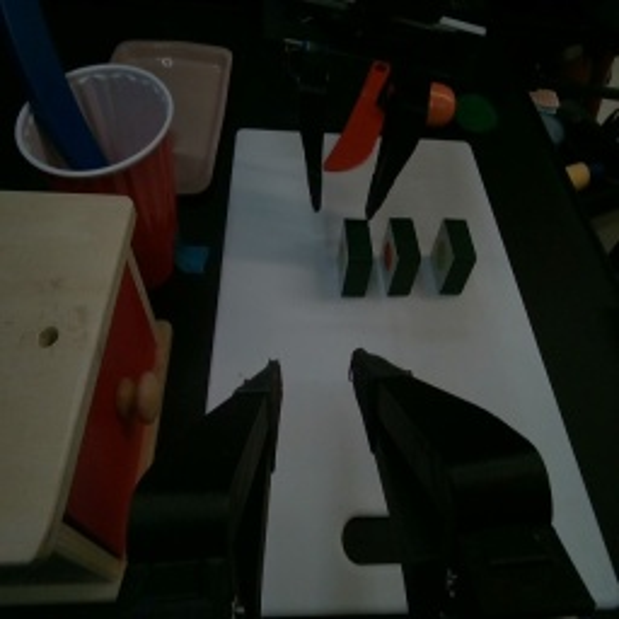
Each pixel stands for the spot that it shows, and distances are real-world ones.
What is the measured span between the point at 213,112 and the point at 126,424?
0.32 metres

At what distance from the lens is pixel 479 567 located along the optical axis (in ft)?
0.22

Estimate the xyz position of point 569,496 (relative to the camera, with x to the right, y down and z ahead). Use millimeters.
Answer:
(180, 97, 258)

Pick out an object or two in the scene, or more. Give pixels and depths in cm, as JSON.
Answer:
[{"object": "red knife", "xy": [359, 122], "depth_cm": 44.7}, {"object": "white board", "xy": [281, 303], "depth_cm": 32.0}]

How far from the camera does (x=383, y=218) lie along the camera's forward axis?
37.6cm

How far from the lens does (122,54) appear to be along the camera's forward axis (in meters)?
0.49

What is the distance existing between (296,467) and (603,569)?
8.01 inches

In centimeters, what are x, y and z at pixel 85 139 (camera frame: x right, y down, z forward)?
(-16.2, -9.3, 26.4)

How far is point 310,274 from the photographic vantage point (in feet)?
1.11

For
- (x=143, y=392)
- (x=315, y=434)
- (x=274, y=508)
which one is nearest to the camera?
(x=143, y=392)

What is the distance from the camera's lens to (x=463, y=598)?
0.07 metres

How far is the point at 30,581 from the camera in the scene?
20.9 centimetres

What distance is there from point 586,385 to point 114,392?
1.140ft

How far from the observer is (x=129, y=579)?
68 mm

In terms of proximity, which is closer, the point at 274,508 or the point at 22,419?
the point at 22,419

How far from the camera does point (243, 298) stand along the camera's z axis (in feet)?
1.05

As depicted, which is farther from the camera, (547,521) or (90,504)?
(90,504)

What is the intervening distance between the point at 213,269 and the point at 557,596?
309 mm
